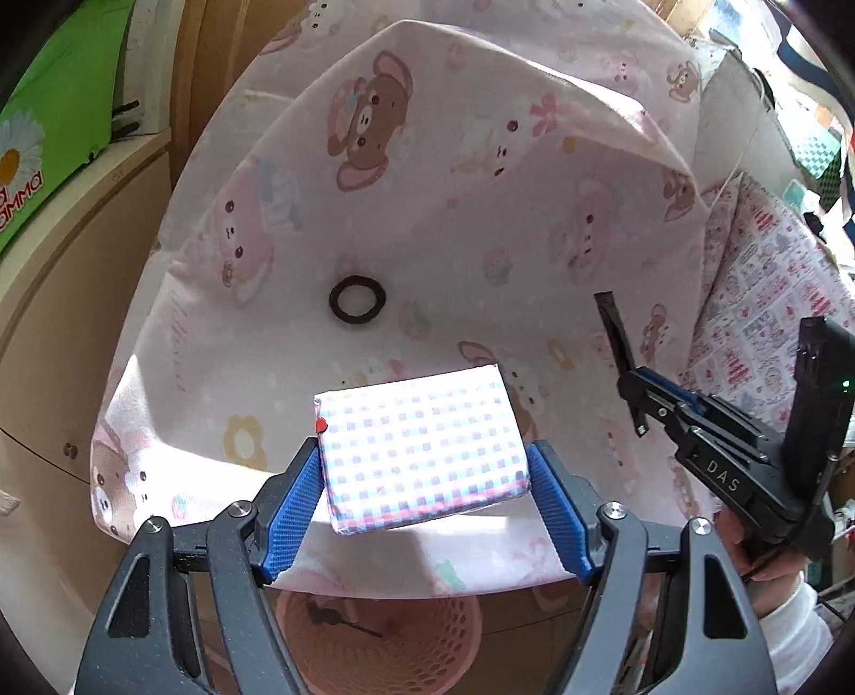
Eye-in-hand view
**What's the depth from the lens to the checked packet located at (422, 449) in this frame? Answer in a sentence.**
From the viewpoint of this photo, the checked packet located at (422, 449) is 4 inches away.

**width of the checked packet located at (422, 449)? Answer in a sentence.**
The physical width of the checked packet located at (422, 449) comes out to 2 inches.

